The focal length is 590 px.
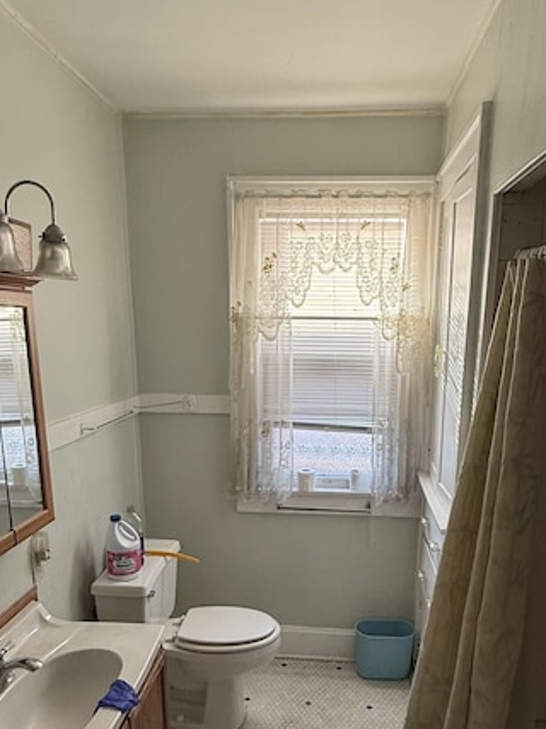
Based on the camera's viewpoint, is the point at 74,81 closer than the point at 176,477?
Yes

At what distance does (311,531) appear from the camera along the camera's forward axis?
2.76 m

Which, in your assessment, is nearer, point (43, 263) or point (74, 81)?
point (43, 263)

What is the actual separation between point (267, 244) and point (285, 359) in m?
0.51

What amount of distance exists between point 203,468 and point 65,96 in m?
1.58

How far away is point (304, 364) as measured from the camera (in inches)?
107

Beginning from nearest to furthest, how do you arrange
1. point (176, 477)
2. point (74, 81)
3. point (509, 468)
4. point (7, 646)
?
point (509, 468) < point (7, 646) < point (74, 81) < point (176, 477)

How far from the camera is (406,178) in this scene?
8.70 feet

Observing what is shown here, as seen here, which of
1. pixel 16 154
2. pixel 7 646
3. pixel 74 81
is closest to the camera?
pixel 7 646

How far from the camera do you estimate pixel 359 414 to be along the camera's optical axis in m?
2.72

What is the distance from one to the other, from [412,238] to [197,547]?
176 centimetres

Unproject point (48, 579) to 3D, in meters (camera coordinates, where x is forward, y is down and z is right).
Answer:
(1.95, 0.75, -0.76)

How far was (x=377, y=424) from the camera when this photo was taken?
2.66 metres

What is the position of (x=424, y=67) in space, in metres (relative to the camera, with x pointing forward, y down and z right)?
(2.26, -1.01, 0.54)

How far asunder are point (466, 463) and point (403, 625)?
5.06ft

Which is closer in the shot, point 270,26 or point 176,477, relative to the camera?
point 270,26

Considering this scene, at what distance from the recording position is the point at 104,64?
2298 mm

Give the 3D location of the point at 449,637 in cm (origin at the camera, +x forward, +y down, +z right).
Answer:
(156, 79, 51)

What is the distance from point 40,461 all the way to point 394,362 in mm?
1540

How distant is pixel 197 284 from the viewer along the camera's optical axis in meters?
2.81

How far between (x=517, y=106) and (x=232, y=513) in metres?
2.04

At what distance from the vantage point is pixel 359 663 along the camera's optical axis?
8.54ft

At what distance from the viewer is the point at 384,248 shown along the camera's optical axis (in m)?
2.66
